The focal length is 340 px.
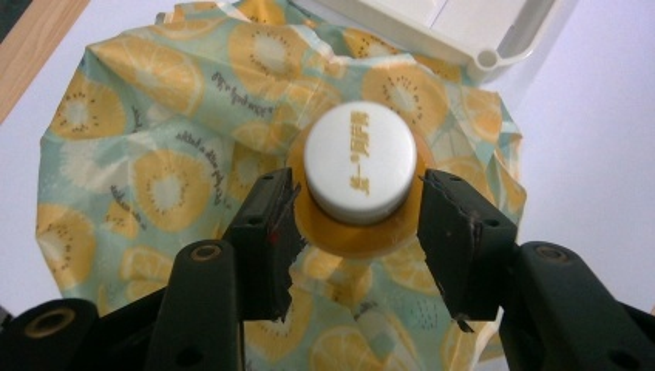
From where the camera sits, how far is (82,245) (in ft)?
0.607

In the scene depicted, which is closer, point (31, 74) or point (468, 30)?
point (468, 30)

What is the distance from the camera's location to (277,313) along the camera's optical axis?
3.11 inches

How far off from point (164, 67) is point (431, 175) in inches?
5.76

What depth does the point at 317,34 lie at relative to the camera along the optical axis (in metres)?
0.195

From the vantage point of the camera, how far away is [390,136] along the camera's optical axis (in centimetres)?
7.5

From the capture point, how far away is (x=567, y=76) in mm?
252

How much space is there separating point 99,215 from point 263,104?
112 mm

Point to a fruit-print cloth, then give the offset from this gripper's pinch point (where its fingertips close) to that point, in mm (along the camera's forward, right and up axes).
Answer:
(155, 169), offset (74, -106, 17)

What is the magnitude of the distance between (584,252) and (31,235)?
0.426 meters

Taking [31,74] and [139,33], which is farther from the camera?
[31,74]

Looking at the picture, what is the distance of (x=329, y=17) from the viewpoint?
0.893ft

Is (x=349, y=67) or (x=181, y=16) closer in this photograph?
(x=349, y=67)

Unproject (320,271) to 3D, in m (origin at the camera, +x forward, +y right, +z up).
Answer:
(0.207, -0.004, -0.053)

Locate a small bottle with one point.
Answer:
(359, 163)

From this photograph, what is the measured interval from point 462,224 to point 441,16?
24.2cm

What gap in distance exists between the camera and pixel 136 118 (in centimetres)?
19.5

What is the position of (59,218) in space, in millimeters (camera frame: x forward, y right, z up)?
(175, -141, -17)

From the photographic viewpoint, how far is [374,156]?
0.075m
